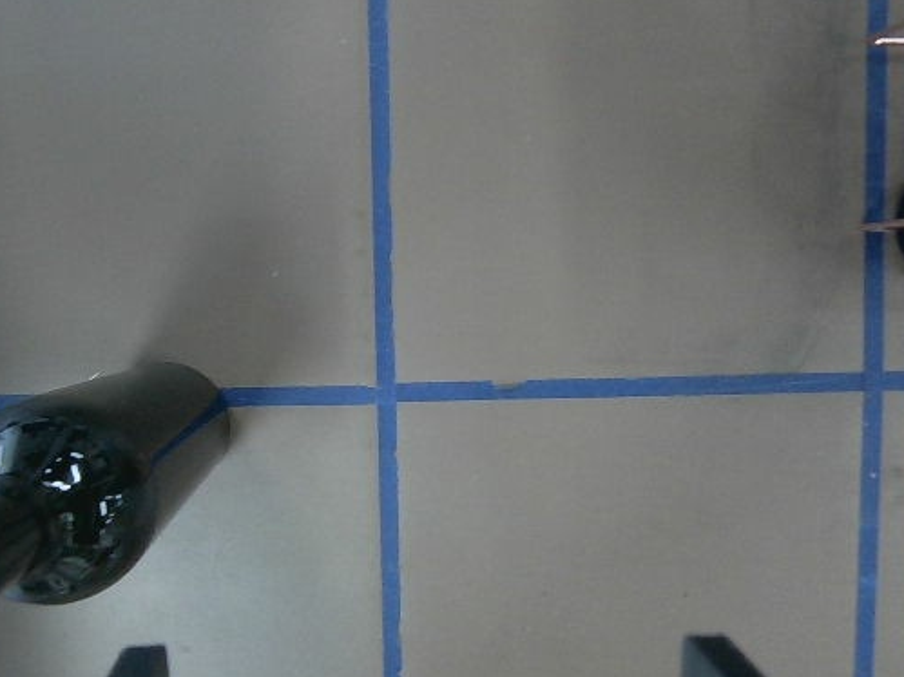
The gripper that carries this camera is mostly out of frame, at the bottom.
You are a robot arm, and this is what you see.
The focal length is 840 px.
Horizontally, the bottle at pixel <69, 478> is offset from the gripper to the left.
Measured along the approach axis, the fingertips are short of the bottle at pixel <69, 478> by 0.108 m.
